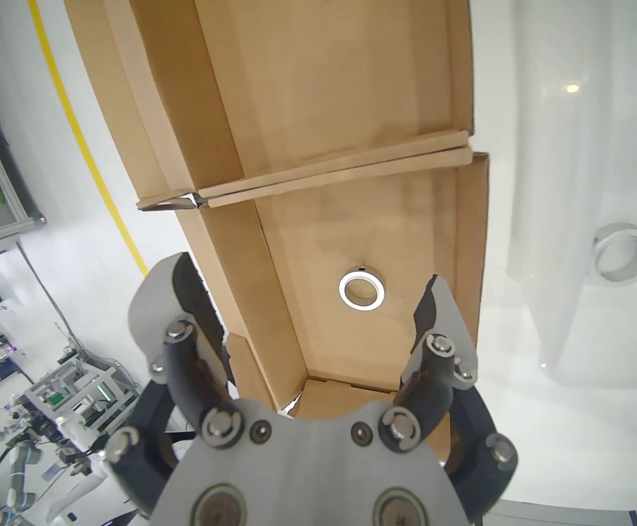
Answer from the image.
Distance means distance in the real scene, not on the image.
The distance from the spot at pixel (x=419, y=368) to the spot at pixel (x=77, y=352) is 4689 millimetres.
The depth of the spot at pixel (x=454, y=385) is 77 millimetres.
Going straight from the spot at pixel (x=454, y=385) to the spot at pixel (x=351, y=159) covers 133 millimetres.
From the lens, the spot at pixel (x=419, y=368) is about 78 millimetres away.
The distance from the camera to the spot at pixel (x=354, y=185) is 220 millimetres.
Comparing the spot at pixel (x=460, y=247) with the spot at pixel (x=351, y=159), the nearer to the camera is the spot at pixel (x=351, y=159).
